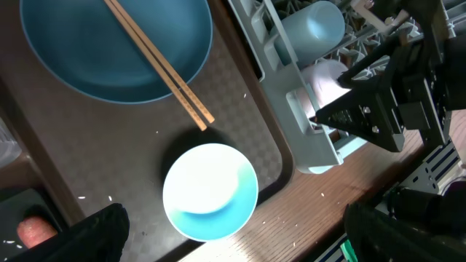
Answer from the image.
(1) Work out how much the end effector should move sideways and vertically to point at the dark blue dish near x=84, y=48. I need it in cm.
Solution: left 19.0cm; up 3.6cm
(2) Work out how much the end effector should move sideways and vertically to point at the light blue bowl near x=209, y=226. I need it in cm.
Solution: left 3.3cm; down 18.1cm
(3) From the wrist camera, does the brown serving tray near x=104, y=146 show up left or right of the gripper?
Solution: left
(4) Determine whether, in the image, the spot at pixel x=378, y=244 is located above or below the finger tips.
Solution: below
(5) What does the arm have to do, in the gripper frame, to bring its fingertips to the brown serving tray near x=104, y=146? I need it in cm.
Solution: left 16.6cm; down 7.7cm; forward 19.0cm
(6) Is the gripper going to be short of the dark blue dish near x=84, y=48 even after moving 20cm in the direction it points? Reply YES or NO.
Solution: YES
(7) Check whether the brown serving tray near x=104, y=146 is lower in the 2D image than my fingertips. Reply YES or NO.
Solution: NO
